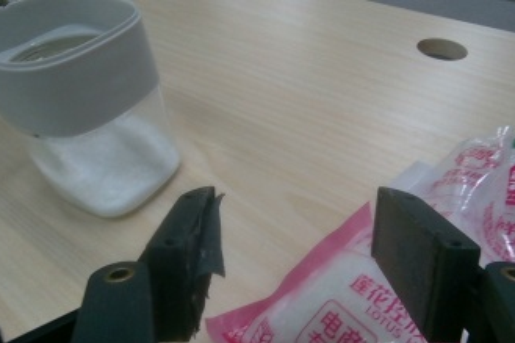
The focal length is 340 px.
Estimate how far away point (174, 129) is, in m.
0.268
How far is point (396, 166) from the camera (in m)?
0.237
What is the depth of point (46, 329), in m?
0.063
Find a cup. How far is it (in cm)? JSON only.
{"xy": [63, 38], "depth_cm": 18.9}
